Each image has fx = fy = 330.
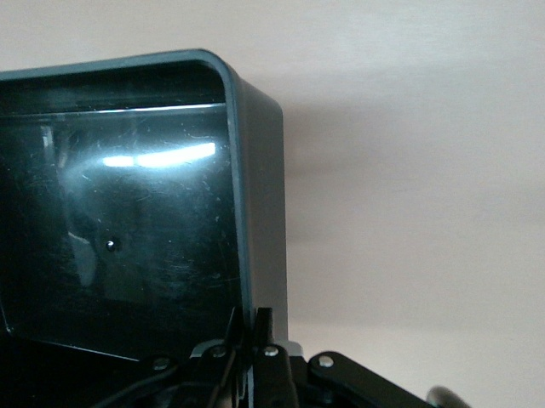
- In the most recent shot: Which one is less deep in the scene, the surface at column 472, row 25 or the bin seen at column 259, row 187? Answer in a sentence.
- Looking at the surface at column 472, row 25 and the bin seen at column 259, row 187, what sits nearer the lens is the bin seen at column 259, row 187.
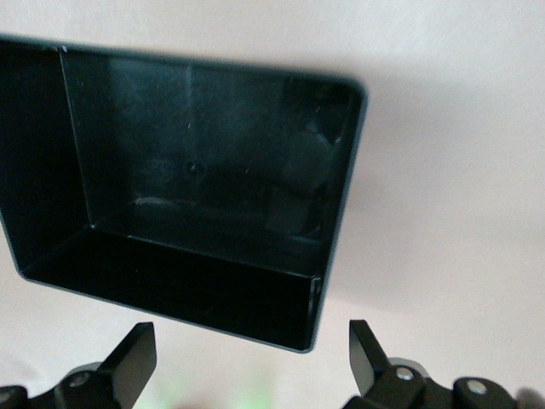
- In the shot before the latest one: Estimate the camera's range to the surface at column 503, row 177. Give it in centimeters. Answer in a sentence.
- The photo places the surface at column 503, row 177 at a depth of 28.4 cm.
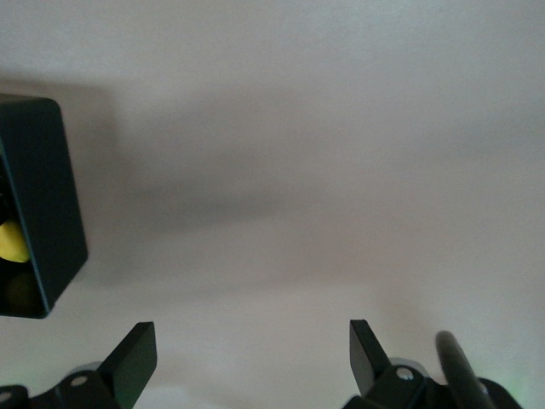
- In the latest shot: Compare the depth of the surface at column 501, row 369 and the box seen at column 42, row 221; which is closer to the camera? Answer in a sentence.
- Looking at the surface at column 501, row 369 and the box seen at column 42, row 221, what sits nearer the lens is the box seen at column 42, row 221.
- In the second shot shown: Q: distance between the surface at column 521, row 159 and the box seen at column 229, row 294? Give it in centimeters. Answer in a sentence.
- The box seen at column 229, row 294 lies at a distance from the surface at column 521, row 159 of about 30.9 cm.
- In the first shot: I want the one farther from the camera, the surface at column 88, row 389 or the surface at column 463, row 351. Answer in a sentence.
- When the surface at column 88, row 389 and the surface at column 463, row 351 are compared by camera distance, the farther is the surface at column 463, row 351.
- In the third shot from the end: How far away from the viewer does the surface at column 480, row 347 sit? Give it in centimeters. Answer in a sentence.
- The distance from the camera to the surface at column 480, row 347 is 34.5 cm.
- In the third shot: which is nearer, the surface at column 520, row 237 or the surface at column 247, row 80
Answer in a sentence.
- When the surface at column 520, row 237 and the surface at column 247, row 80 are compared by distance to the camera, the closer is the surface at column 247, row 80.
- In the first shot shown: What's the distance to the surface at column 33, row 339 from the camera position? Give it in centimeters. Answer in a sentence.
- The z-distance from the camera to the surface at column 33, row 339 is 31.2 cm.
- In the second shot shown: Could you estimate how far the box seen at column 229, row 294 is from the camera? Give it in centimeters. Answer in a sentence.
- Measured from the camera, the box seen at column 229, row 294 is 36.4 cm away.
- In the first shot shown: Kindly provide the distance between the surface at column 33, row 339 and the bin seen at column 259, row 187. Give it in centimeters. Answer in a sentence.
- The distance of the surface at column 33, row 339 from the bin seen at column 259, row 187 is about 31.1 cm.
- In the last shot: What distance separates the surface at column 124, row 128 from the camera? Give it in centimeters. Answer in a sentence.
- The distance from the camera to the surface at column 124, row 128 is 37.8 cm.
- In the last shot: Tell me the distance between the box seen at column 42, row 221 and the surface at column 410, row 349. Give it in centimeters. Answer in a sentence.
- Measured in 3D, the distance from the box seen at column 42, row 221 to the surface at column 410, row 349 is 52.5 cm.
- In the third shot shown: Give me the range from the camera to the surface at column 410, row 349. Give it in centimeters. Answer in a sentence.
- Relative to the camera, the surface at column 410, row 349 sits at a depth of 50.7 cm.
